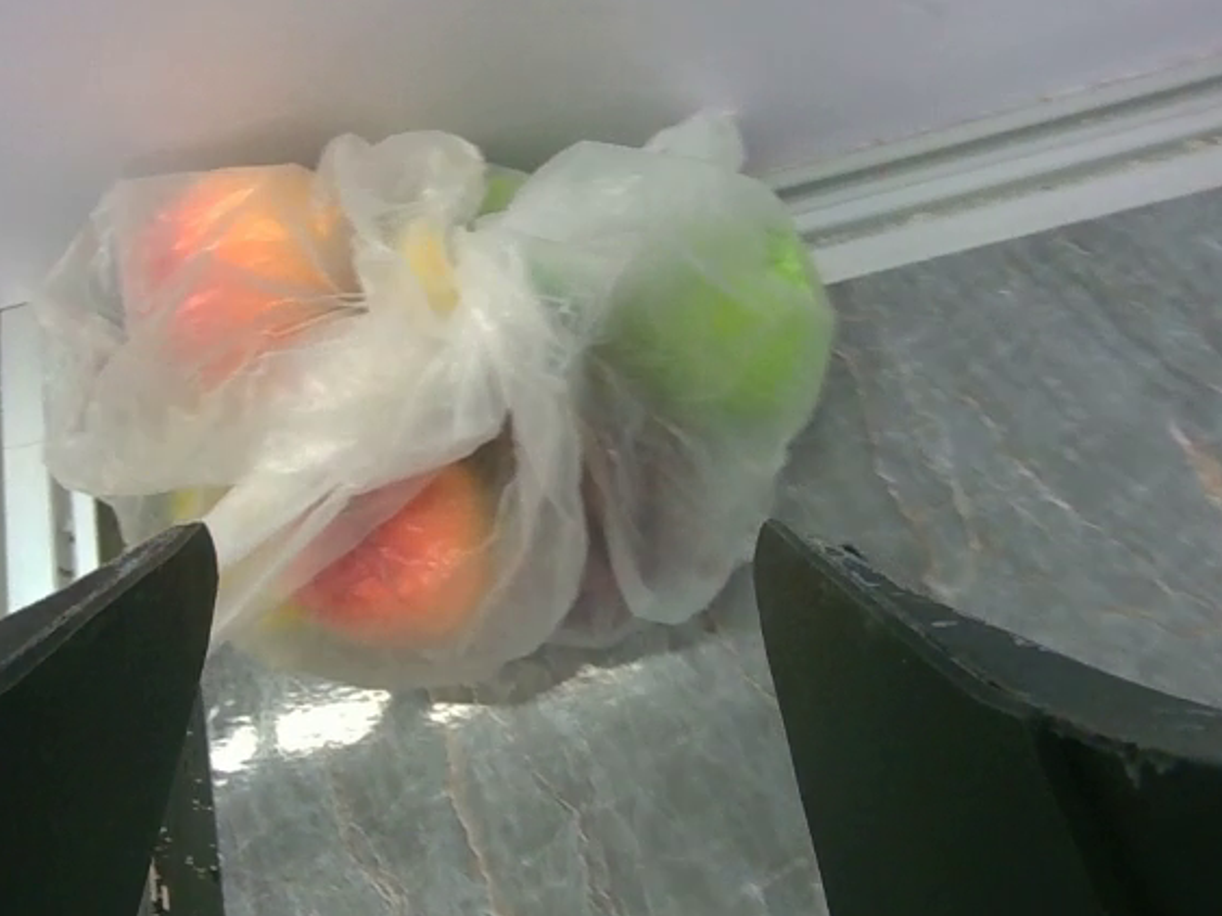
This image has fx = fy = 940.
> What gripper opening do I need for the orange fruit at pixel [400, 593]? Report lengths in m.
About 0.036 meters, judging by the image.
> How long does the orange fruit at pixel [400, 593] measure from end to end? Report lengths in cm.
I'd put the orange fruit at pixel [400, 593] at 5.4 centimeters.
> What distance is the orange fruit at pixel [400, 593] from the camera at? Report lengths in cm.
About 26.0 centimeters from the camera.
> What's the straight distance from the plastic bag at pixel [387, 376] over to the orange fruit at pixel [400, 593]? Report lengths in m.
My estimate is 0.062 meters.
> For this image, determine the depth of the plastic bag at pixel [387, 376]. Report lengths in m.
0.240 meters.
